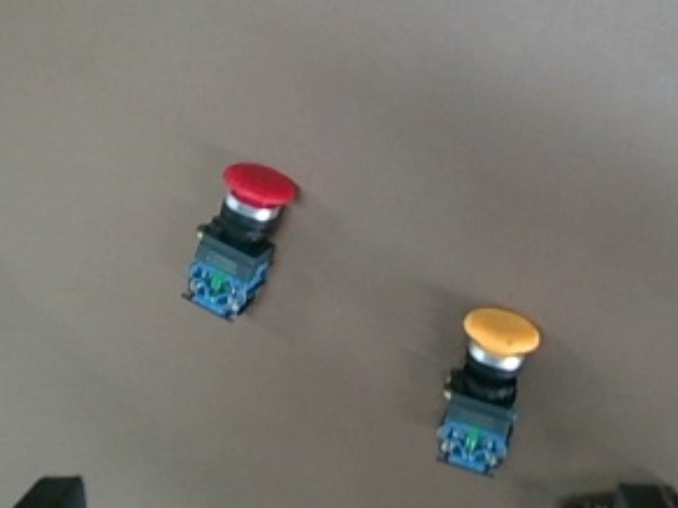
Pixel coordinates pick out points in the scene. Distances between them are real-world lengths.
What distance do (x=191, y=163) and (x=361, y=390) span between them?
0.156 m

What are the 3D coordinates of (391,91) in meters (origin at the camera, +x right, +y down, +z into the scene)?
(0.027, -0.084, 0.457)

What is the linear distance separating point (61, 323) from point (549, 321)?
0.287 metres

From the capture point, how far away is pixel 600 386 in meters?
0.463

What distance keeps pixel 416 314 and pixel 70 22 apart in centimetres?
25.0

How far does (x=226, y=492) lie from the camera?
0.547 m

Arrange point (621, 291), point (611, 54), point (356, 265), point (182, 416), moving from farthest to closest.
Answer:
1. point (182, 416)
2. point (356, 265)
3. point (621, 291)
4. point (611, 54)

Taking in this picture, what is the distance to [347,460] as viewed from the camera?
51.8 cm

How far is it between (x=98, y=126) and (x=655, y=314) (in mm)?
319

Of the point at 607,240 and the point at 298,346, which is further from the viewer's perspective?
the point at 298,346

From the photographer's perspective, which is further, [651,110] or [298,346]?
[298,346]

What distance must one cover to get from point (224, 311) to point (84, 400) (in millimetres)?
129

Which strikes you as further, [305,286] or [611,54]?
[305,286]

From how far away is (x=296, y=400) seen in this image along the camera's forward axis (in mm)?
518

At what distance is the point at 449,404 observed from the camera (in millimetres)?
462

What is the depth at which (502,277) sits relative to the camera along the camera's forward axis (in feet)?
1.524

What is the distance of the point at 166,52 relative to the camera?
0.489 m

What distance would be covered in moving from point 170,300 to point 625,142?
267mm

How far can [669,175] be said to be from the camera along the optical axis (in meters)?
0.426

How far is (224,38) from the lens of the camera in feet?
1.566

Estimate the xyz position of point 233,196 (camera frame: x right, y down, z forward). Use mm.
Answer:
(-53, -30, 468)

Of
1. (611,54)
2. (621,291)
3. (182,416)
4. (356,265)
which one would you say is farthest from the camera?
(182,416)

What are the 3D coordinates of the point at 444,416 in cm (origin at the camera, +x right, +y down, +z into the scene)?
(5.5, 8.3, 46.6)
